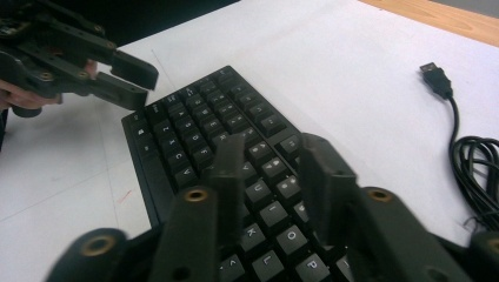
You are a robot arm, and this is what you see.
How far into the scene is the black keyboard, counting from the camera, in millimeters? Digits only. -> 217
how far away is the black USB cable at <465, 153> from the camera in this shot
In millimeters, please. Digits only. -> 179
